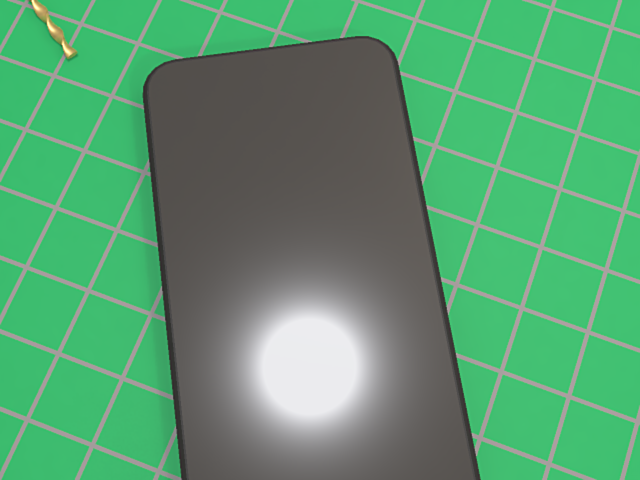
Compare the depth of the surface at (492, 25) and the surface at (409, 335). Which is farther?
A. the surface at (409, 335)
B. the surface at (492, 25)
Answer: B
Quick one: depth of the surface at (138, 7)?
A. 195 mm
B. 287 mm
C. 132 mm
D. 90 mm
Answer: B
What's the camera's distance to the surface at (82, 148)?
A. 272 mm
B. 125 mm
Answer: A
